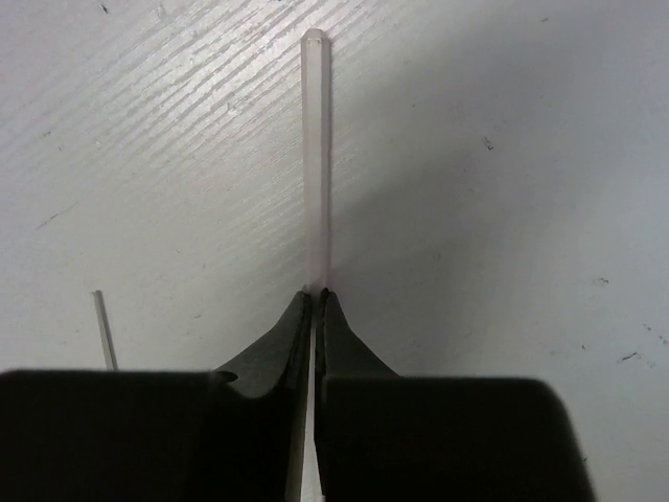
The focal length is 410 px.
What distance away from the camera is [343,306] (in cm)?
15.2

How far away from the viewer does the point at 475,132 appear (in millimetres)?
127

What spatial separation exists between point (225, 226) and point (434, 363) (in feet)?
0.311

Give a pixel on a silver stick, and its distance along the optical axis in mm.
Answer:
(317, 157), 132 mm

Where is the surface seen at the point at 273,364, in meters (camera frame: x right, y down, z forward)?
(-0.012, 0.022, 0.082)

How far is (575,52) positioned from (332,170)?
7.9cm

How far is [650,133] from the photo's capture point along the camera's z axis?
126mm

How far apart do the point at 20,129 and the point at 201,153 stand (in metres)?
0.059

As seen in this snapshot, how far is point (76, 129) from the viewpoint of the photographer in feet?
0.427

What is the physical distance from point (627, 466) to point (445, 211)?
0.148 m

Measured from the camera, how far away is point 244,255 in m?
0.145

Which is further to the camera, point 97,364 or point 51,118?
point 97,364

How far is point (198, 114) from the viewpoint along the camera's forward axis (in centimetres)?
12.8

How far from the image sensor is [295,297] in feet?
0.445

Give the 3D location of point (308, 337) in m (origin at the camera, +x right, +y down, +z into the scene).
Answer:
(-0.006, 0.019, 0.100)

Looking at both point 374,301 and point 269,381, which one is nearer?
point 269,381

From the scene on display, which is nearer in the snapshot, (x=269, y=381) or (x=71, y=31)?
(x=269, y=381)

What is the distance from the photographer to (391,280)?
0.147 meters
